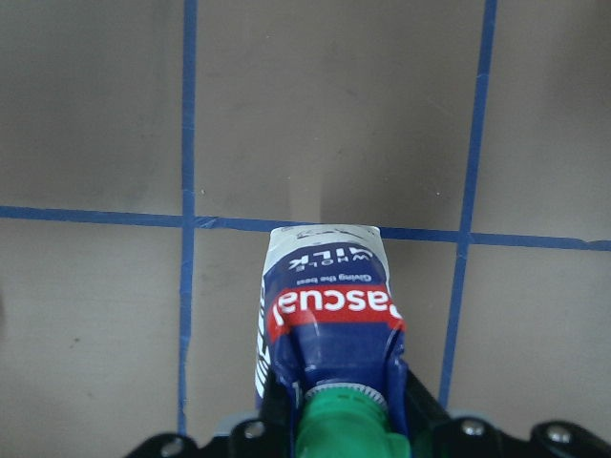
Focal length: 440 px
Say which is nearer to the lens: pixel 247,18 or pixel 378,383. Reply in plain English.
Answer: Pixel 378,383 is in front.
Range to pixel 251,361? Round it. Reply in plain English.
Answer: Depth: 39cm.
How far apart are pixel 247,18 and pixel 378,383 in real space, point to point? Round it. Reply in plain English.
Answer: The distance is about 30cm.
